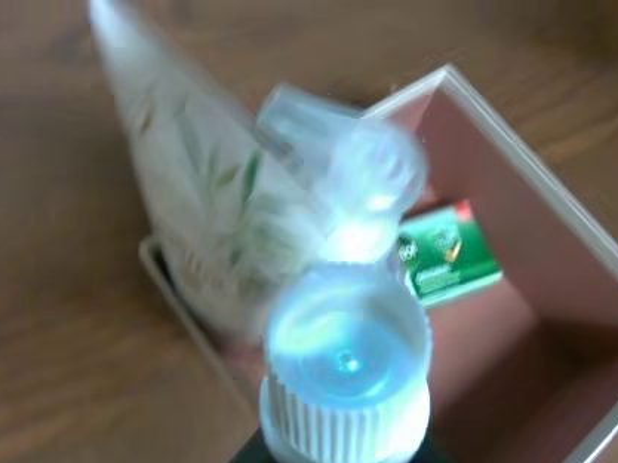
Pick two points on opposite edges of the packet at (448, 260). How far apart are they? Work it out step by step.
Physical size: about 5.6 cm
Endpoints: (430, 212), (461, 296)
Size in pixels = sqrt((461 - 430)^2 + (296 - 212)^2) = 90 px
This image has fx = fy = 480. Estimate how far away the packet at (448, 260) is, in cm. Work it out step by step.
Distance = focal length * physical size / size in pixels = 480 * 5.6 / 90 = 29.9 cm
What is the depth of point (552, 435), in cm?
25.9
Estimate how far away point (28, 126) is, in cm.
31.7
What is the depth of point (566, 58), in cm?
41.0
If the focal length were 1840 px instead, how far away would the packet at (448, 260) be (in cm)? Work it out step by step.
Distance = focal length * physical size / size in pixels = 1840 * 5.6 / 90 = 114.5 cm
